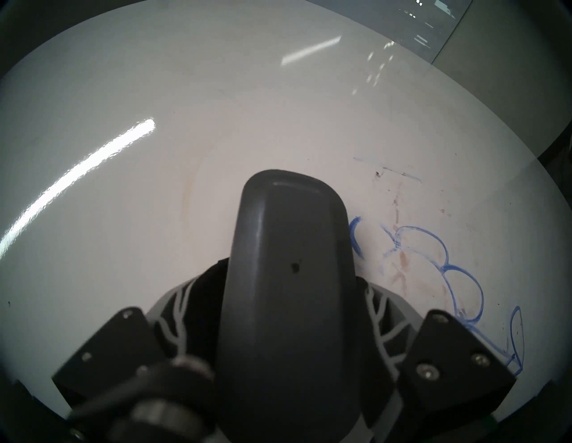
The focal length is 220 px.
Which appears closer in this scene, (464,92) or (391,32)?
(464,92)

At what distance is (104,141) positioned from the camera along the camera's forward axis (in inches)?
4.95

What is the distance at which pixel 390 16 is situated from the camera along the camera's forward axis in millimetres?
1249

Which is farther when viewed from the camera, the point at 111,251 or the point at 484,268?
the point at 484,268

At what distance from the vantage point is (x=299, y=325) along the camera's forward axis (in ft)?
0.26

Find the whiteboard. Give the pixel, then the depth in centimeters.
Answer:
(155,185), 12.1 centimeters

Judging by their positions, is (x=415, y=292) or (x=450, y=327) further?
(x=415, y=292)

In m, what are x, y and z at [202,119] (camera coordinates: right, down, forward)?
(-0.063, -0.077, 0.158)

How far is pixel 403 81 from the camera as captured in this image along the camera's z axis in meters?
0.33

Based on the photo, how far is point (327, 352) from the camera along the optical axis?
3.06 inches

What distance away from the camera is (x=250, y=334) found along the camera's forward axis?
0.234 feet

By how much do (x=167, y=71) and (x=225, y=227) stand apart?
0.567 feet

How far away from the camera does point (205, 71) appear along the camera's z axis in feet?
0.63

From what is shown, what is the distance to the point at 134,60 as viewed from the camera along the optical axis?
0.18 metres

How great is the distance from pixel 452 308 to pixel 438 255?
0.04 meters

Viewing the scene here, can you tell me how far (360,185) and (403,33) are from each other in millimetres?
1903

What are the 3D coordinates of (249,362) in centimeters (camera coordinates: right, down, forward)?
(-1.2, 4.7, 6.8)

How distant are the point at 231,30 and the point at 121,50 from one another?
153 millimetres

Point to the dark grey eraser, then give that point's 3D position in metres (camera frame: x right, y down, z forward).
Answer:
[291,247], at (0.003, 0.012, 0.092)
